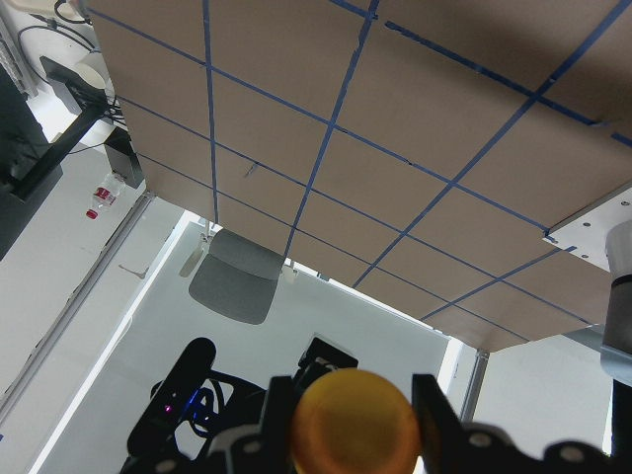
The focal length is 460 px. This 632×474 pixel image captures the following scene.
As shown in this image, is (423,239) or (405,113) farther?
(423,239)

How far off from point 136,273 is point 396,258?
1.571m

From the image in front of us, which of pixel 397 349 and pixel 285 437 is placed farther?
pixel 397 349

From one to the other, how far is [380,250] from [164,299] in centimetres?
144.3

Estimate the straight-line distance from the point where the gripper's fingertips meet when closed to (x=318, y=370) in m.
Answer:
0.077

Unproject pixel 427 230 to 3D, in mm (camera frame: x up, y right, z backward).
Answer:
(14, 235, -989)

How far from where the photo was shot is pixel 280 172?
1.027 meters

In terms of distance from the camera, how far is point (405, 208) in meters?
0.951

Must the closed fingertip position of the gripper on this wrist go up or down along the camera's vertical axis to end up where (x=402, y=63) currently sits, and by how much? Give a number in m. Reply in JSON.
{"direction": "up", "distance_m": 0.298}

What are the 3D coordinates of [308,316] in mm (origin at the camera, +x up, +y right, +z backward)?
(-392, -47, -2266)

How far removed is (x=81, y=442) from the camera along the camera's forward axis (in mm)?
2069

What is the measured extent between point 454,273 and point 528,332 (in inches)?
12.14

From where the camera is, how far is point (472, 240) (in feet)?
3.108

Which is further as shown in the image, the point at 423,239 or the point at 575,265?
the point at 423,239

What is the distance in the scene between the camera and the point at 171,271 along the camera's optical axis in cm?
228.2

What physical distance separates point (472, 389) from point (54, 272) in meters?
2.181

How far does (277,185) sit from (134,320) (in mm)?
1473

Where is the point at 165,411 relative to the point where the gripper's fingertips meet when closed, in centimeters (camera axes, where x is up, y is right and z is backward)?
(-5.8, -11.3, -14.4)

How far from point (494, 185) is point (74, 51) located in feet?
3.200

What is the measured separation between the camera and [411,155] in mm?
797

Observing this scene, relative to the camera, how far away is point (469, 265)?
1042 millimetres

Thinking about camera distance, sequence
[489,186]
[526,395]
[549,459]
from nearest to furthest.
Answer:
[549,459]
[489,186]
[526,395]

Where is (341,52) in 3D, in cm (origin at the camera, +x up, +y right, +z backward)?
(26.7, 3.3, -66.4)

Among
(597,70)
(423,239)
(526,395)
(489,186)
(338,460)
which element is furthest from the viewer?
(526,395)

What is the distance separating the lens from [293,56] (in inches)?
27.85

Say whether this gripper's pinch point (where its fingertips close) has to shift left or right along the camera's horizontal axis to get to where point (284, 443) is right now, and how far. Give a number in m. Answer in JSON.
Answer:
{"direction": "left", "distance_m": 0.021}

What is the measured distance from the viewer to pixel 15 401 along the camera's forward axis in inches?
46.31
